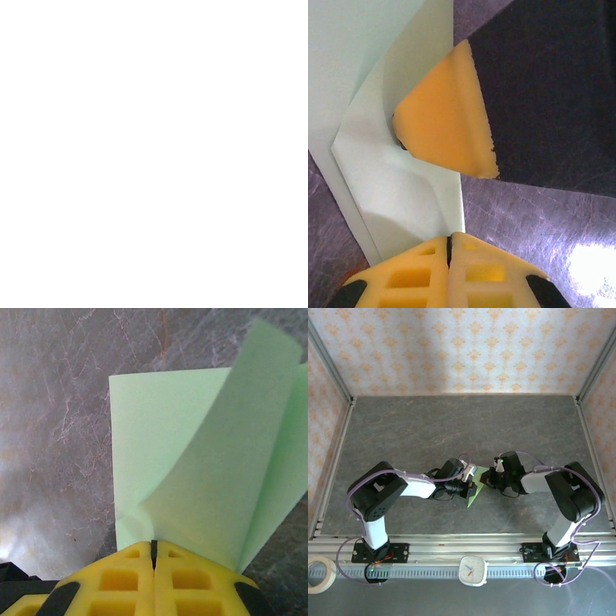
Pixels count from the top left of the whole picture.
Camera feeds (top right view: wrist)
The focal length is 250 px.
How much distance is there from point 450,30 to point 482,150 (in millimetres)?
72

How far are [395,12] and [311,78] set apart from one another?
0.042 metres

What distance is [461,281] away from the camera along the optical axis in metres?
0.061

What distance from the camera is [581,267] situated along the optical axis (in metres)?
0.146

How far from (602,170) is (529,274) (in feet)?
0.102

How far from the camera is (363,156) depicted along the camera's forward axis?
0.081m

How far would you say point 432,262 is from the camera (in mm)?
71

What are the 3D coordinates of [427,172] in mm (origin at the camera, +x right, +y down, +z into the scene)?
(-13, 7, 94)

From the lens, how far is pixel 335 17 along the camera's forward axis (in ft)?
0.267

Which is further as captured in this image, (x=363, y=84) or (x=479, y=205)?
(x=479, y=205)

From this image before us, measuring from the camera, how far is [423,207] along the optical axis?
0.302 ft

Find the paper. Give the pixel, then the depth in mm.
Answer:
(393,193), 86 mm

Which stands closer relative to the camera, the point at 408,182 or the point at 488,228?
the point at 408,182

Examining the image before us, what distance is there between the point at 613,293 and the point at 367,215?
166 millimetres

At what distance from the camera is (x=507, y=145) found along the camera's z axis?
0.062m

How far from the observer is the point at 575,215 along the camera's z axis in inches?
5.87

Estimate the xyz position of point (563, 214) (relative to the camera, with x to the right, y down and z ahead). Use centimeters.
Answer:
(5.7, 3.3, 14.3)

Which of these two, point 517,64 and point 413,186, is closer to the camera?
point 517,64
